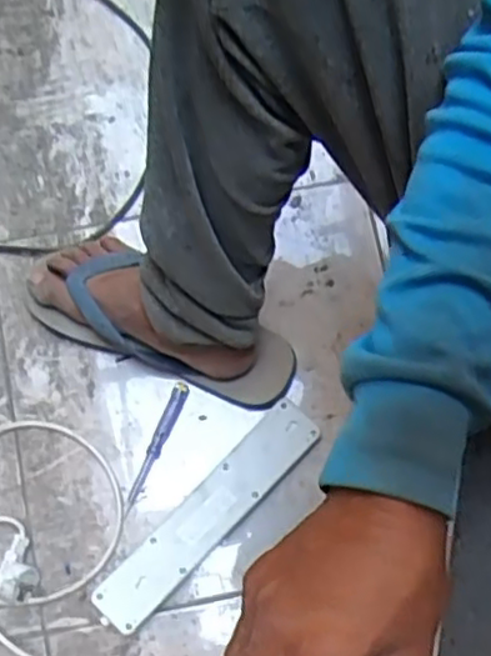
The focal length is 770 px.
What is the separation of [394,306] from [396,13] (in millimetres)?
164

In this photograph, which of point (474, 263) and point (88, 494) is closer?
point (474, 263)

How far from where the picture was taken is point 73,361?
0.774 meters

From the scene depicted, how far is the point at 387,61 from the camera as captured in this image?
16.86 inches

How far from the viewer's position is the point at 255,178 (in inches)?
20.90

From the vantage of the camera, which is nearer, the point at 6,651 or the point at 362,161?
the point at 362,161

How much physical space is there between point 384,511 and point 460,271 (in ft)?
0.364

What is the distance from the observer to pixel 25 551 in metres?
0.721

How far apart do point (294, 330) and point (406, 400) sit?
1.472 ft

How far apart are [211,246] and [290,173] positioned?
89mm

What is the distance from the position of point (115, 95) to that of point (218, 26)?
44.2 cm

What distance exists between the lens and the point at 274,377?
75.5 cm

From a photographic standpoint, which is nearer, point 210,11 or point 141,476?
point 210,11

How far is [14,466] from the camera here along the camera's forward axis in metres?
0.745

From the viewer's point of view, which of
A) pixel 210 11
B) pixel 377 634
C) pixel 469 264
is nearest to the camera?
pixel 377 634

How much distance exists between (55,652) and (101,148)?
519mm

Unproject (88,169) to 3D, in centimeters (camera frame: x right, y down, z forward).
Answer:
(-16.7, -16.7, 83.2)

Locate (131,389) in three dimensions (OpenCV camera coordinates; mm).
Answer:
(-115, 62, 768)

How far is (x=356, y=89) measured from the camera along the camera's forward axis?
17.78 inches

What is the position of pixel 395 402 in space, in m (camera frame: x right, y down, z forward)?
(0.065, 0.033, 0.332)

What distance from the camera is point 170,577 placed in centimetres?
69.8

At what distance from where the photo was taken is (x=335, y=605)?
11.67 inches

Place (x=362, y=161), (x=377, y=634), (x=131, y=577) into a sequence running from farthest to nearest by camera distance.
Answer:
(x=131, y=577), (x=362, y=161), (x=377, y=634)
